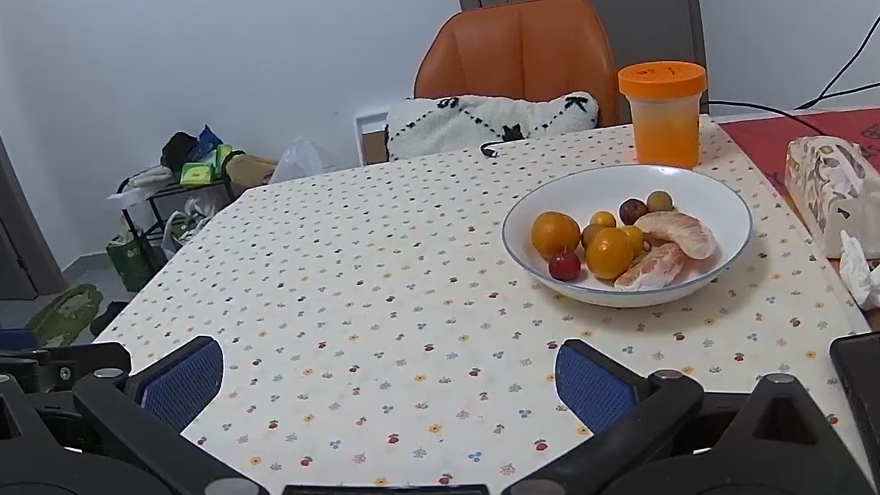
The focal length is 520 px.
Scanning this image right to left, as in Arabic, would you reach the orange-lidded cup after or before the centre?
Answer: Before.
When handing tools across in bottom-to-top image order, which of the orange-lidded cup or the small round orange fruit near (x=555, y=232) passes over first?
Answer: The small round orange fruit.
